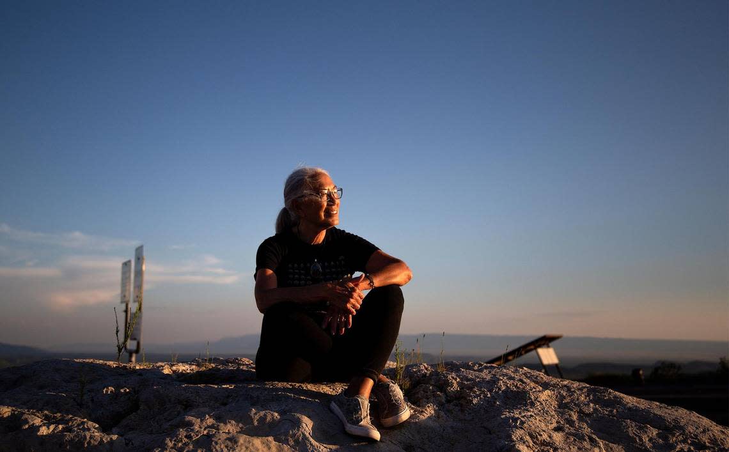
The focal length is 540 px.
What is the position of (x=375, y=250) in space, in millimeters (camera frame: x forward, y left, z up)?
(3990, -83, -181)

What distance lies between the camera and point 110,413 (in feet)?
11.1

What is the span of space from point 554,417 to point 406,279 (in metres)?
1.35

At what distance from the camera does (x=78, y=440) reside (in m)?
2.88

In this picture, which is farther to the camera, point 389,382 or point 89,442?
point 389,382

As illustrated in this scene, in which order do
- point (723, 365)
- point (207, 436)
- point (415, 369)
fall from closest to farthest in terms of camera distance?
1. point (207, 436)
2. point (415, 369)
3. point (723, 365)

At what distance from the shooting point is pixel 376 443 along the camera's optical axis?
3039 millimetres

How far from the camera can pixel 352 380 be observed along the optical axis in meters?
3.26

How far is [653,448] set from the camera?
3408 millimetres

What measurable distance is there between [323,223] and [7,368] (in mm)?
2846

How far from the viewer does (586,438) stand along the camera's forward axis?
338 cm

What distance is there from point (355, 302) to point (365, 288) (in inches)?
5.4

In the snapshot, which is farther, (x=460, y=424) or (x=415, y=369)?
(x=415, y=369)

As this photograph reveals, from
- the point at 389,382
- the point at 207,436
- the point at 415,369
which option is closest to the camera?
the point at 207,436

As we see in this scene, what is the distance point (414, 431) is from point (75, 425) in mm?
1960

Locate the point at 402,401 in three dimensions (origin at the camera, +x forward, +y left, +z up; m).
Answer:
(3.31, -0.23, -1.08)

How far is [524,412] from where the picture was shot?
140 inches

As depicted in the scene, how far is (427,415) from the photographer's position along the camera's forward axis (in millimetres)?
3498

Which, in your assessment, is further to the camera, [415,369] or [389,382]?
[415,369]

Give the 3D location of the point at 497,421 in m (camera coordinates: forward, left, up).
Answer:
(3.40, -0.84, -1.24)

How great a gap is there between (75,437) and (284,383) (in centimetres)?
131

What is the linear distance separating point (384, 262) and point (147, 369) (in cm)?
242

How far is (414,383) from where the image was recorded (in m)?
4.20
